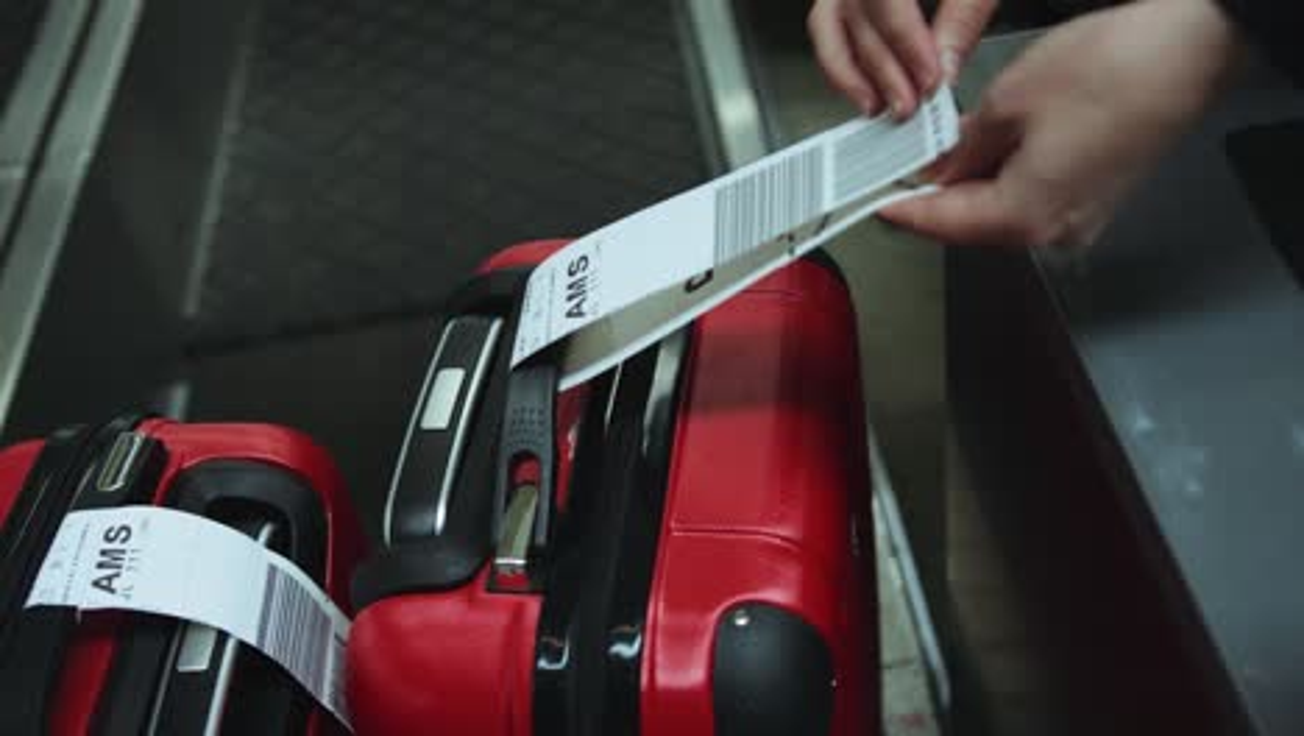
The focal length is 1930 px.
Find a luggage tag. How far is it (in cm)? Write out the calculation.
Pixel: (720, 241)
Opposite edges: (514, 347), (954, 118)
Span in the image = √((954 − 514)² + (347 − 118)²) = 496 px
True span ≈ 21.2 cm
Depth = focal length × true span ÷ span in the image = 1930 × 21.2 ÷ 496 = 82.5 cm
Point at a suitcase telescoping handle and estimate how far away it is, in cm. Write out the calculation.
Pixel: (441, 430)
Opposite edges: (402, 542), (477, 316)
Span in the image = √((477 − 402)² + (542 − 316)²) = 238 px
True span ≈ 11.1 cm
Depth = focal length × true span ÷ span in the image = 1930 × 11.1 ÷ 238 = 90.0 cm
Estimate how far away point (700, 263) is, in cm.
81.3
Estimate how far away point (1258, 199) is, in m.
0.84
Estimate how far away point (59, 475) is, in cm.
94.1
